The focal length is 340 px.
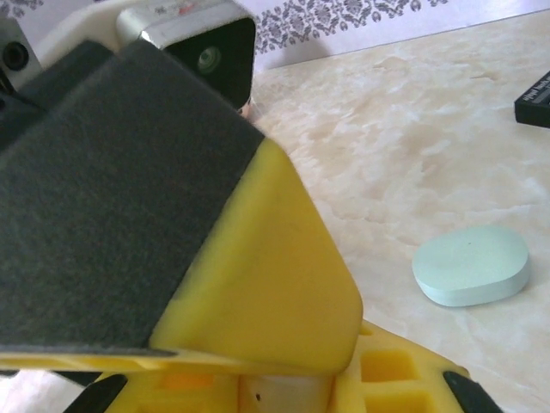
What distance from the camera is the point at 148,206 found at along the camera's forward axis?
0.048m

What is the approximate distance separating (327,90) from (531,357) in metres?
0.414

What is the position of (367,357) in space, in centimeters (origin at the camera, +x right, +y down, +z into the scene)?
(1.9, 3.1, 7.1)

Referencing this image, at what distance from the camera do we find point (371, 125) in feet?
1.225

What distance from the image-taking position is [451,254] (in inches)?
7.65

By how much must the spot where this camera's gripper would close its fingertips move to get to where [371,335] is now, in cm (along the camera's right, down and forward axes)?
(2.1, -0.7, -1.7)

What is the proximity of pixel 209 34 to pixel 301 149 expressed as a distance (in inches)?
12.47

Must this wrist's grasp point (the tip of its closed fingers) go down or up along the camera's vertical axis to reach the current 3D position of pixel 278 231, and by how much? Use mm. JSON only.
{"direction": "up", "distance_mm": 32}

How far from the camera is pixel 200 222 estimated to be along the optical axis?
4.9cm

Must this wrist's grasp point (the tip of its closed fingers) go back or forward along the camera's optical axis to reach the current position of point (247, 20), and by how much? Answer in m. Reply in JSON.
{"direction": "forward", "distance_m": 0.018}

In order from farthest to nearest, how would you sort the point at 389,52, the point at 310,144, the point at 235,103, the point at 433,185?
the point at 389,52 → the point at 310,144 → the point at 433,185 → the point at 235,103

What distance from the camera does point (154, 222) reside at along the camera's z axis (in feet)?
0.156

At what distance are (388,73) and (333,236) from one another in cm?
26.7

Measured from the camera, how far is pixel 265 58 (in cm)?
70.1

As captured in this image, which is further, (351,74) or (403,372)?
(351,74)

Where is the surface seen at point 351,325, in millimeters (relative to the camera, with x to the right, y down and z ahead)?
(15, 23, 68)

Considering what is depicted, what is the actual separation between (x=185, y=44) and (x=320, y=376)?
0.313 ft

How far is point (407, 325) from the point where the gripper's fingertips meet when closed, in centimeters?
14.1

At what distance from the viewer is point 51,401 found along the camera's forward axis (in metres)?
0.326

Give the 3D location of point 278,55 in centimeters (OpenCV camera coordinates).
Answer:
(0.7, -30.7, 67.0)

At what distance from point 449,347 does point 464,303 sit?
0.025 meters

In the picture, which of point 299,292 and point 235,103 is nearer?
point 299,292

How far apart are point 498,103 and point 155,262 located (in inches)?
13.55

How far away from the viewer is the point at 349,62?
1.720 feet

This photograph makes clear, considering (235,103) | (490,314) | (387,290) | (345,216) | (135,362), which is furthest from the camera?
(345,216)

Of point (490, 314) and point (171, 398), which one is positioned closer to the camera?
point (171, 398)

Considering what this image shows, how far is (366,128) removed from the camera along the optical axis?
374 millimetres
